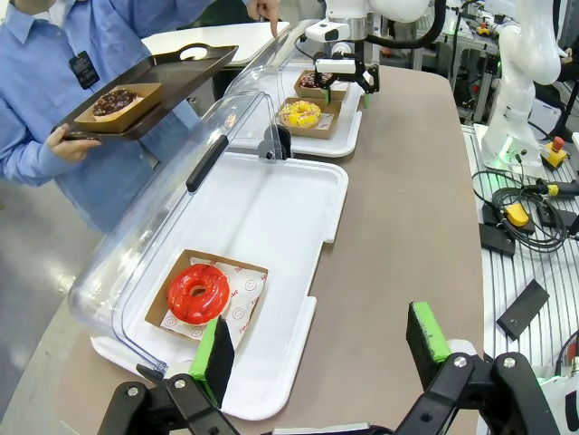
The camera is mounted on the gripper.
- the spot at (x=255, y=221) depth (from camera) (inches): 22
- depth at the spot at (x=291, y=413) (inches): 14
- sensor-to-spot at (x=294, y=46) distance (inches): 24
